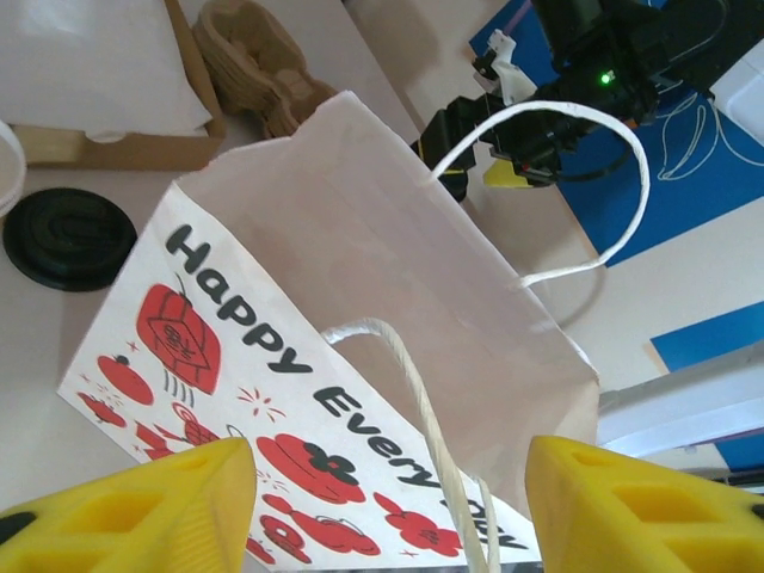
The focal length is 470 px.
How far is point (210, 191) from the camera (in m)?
0.179
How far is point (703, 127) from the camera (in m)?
0.591
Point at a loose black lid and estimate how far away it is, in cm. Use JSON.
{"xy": [71, 236], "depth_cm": 35.0}
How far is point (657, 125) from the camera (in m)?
0.622
